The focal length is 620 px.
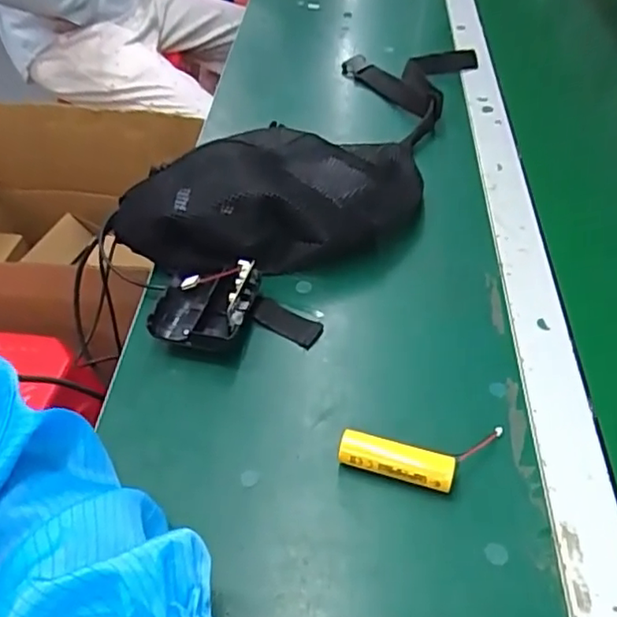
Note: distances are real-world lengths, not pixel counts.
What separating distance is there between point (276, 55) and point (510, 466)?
2.460 ft

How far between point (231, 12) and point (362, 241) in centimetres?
122.8

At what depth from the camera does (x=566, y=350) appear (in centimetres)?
47.0

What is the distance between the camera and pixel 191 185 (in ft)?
1.689

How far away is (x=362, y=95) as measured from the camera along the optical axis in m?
0.740

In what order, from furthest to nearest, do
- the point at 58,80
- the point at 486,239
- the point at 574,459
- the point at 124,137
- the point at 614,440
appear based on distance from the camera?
the point at 58,80 > the point at 124,137 > the point at 614,440 > the point at 486,239 > the point at 574,459

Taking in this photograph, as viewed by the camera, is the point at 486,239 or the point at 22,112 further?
the point at 22,112

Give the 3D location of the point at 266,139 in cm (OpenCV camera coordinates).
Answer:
(-3.8, -15.3, 56.4)

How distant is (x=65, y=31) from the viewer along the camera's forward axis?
4.146 ft

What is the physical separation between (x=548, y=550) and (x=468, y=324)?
0.584 ft

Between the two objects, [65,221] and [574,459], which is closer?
[574,459]

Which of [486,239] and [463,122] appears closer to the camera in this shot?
[486,239]

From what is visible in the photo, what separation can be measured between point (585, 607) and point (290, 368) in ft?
0.777

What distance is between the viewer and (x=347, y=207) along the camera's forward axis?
509 millimetres

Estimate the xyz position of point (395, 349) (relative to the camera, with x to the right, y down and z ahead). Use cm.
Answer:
(6.6, 3.1, 47.3)

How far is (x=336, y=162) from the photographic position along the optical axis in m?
0.539

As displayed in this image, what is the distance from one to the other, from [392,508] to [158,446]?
161 millimetres

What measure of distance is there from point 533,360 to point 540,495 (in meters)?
0.111

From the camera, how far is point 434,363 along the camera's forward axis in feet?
1.514

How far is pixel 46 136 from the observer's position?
1.225m

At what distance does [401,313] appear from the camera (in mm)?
502

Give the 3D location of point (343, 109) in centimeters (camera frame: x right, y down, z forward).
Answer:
(4.2, -23.6, 73.6)

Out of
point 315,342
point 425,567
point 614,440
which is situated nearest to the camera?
point 425,567
